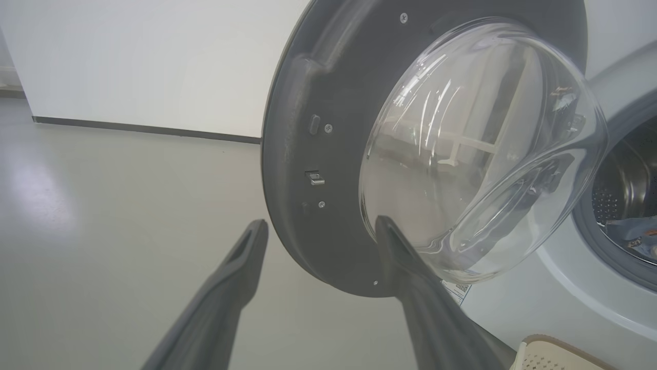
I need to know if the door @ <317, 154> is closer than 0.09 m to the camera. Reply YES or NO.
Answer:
NO.
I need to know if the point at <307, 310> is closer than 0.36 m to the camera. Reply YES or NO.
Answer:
NO.
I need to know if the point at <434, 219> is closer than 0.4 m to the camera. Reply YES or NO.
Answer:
YES.
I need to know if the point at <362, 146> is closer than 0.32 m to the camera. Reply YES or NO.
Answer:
YES.
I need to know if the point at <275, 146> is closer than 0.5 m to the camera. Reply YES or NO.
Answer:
YES.
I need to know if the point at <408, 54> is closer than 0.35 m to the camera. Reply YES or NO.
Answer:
YES.
